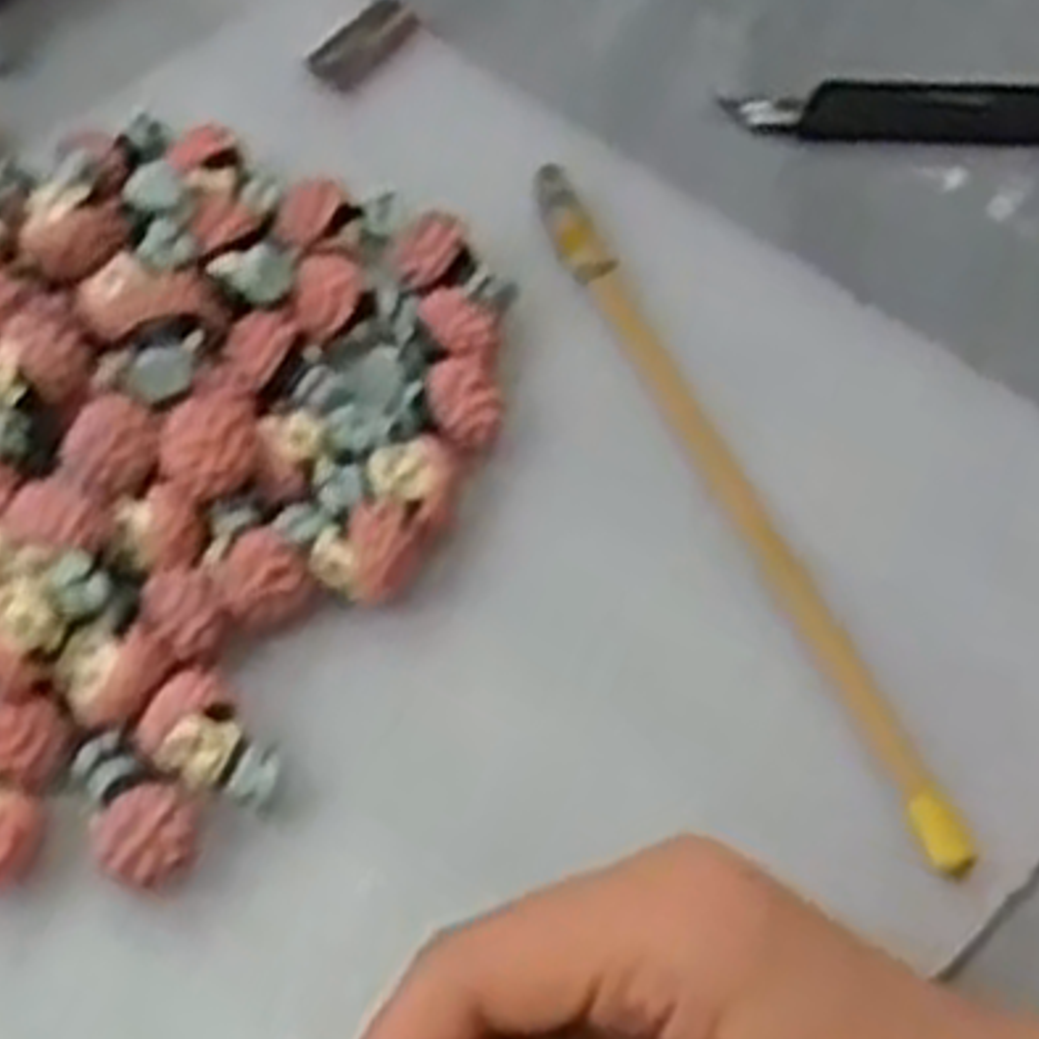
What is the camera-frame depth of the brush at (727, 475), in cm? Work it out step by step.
Edge pixels: (538, 173), (967, 872)
Real size across the line of sight ≈ 17.5 cm
Size in the image = √((967 − 538)² + (872 − 173)²) = 820 px
Focal length ≈ 1980 px
Depth = focal length × real size ÷ size in the image = 1980 × 17.5 ÷ 820 = 42.3 cm
